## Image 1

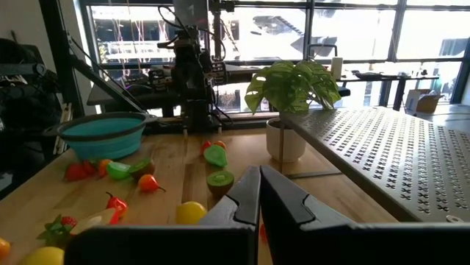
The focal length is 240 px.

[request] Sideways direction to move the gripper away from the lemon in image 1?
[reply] right
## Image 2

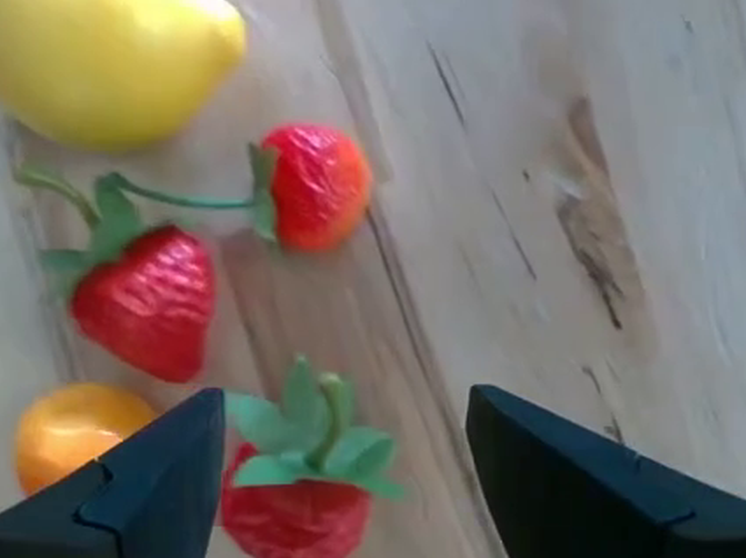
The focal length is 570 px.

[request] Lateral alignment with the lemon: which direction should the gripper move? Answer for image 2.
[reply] left
